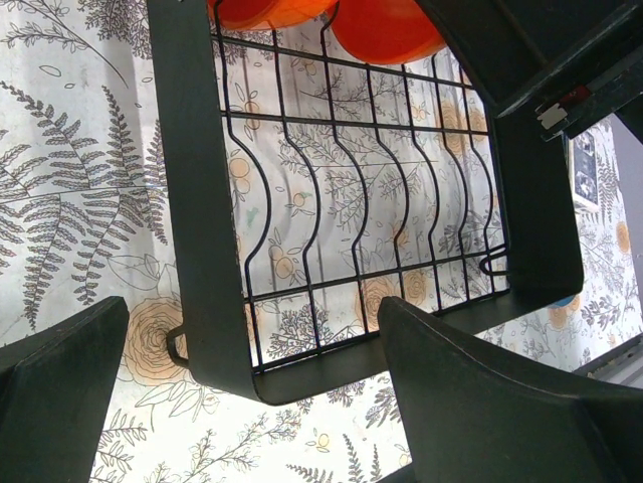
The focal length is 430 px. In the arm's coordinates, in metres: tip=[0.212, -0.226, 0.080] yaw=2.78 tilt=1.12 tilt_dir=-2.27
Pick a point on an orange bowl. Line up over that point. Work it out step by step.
Orange bowl: at (385, 30)
Where the gripper would land: (173, 303)
Gap right in the image ≈ 0.086 m
Gap up in the image ≈ 0.140 m
Image right, in the arm's axes = (cos(yaw), sin(yaw)) = (cos(2.78), sin(2.78)) = (-0.935, 0.354)
Image up, in the arm's axes = (-sin(yaw), cos(yaw)) = (-0.354, -0.935)
Move = gap right × image right + gap up × image up = 0.086 × (-0.935, 0.354) + 0.140 × (-0.354, -0.935) = (-0.130, -0.100) m
Goal = tip + move = (0.212, -0.226) + (-0.130, -0.100) = (0.082, -0.326) m
Length of the move = √((-0.130)² + (-0.100)²) = 0.164 m
Lined up to begin with (within 0.02 m)? 0.164 ≥ 0.02, so no
